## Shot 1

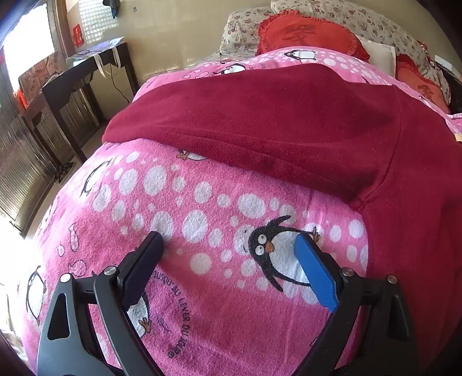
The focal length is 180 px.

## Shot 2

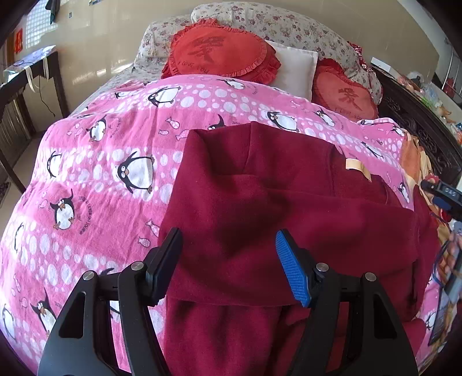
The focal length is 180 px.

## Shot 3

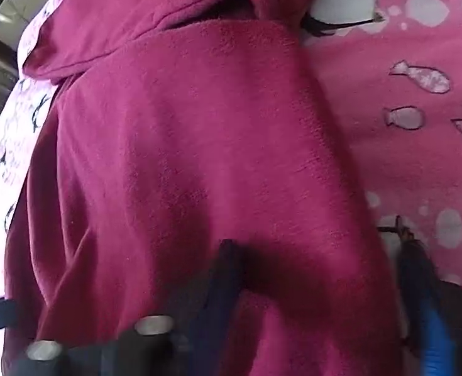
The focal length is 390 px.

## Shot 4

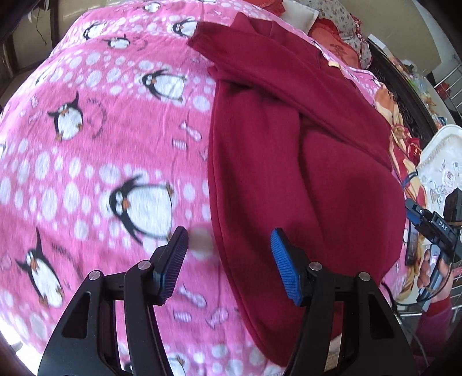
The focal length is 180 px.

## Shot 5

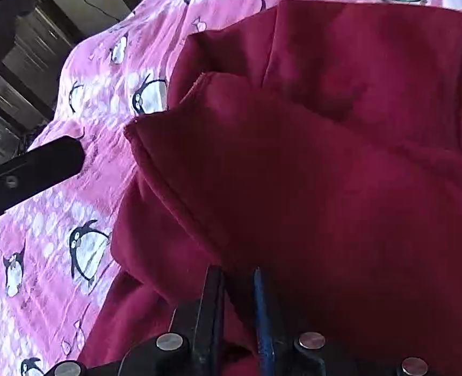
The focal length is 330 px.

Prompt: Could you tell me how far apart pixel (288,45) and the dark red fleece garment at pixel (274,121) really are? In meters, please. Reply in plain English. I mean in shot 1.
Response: I'd say 0.544 meters.

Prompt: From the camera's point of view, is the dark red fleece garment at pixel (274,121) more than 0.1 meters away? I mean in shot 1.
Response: yes

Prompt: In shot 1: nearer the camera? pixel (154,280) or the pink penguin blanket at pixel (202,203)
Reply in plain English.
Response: Pretty sure it's pixel (154,280).

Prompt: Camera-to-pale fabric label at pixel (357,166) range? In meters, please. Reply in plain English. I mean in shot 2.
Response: Looks like 0.197 meters.

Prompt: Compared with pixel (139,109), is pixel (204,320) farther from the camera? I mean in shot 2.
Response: no

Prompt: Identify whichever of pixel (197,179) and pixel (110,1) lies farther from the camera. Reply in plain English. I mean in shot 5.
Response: Looks like pixel (110,1).

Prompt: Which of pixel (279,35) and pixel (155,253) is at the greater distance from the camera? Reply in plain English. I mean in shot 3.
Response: The farther one is pixel (155,253).

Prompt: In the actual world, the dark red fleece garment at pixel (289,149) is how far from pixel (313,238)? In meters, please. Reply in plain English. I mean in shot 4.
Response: 0.084 meters

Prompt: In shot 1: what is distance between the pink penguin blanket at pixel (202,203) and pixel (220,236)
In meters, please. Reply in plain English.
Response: ~0.026 meters

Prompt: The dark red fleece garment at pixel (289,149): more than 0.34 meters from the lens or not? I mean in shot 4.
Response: no

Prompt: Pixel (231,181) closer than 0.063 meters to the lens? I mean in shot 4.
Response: no

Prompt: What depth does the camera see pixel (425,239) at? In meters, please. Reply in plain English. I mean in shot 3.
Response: 0.112 meters, roughly.

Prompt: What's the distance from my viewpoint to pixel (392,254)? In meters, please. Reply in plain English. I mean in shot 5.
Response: 0.115 meters from the camera.

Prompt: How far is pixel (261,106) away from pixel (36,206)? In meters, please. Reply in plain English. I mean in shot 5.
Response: It comes to 0.270 meters.

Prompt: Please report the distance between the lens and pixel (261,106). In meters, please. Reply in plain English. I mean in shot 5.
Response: It's roughly 0.161 meters from the lens.

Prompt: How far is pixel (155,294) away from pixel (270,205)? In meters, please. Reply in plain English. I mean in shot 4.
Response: Approximately 0.110 meters.

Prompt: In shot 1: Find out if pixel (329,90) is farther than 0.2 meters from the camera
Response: no

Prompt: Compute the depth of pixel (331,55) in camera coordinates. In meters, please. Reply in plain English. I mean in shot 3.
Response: Roughly 0.156 meters.

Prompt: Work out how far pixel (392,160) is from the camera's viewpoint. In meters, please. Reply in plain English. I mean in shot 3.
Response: Approximately 0.125 meters.

